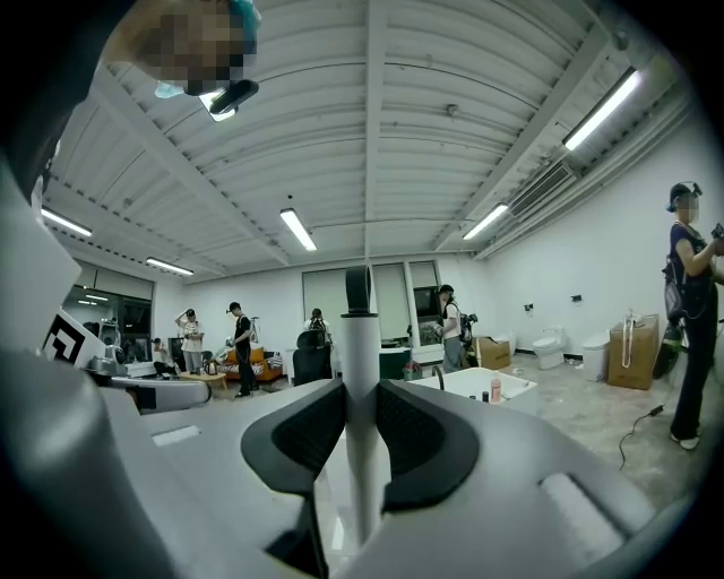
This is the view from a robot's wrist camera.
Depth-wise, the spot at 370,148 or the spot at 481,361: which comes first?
spot at 370,148
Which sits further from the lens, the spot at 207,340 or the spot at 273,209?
spot at 207,340
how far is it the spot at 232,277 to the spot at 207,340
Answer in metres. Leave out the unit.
1.86
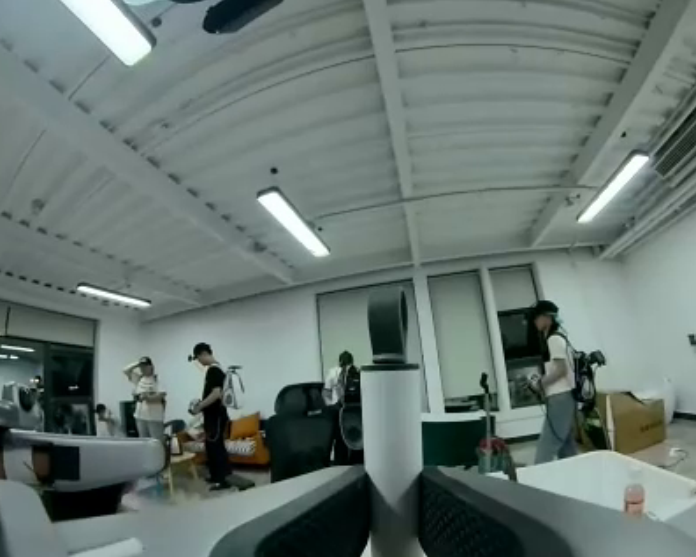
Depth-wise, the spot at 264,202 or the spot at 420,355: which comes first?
spot at 264,202
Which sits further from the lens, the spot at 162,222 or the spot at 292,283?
spot at 292,283
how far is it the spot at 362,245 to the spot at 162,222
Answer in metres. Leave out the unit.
2.28
